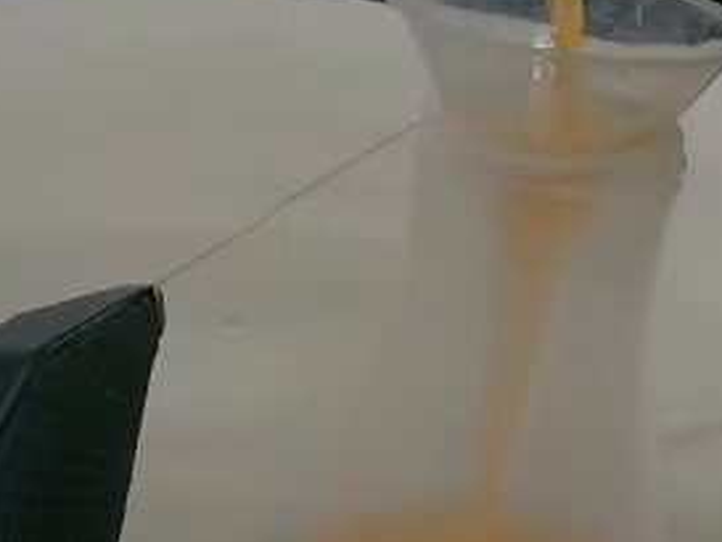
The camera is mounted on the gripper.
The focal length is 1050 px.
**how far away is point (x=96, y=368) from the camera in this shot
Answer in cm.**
I'd estimate 8.4 cm.

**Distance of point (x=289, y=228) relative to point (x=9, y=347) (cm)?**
approx 36.3 cm

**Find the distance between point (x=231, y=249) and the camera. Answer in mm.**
It's 420 mm away.

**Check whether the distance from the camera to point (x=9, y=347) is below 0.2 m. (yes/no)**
Yes.

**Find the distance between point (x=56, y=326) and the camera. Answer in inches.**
It's about 3.3 in away.

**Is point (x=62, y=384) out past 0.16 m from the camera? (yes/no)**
No.

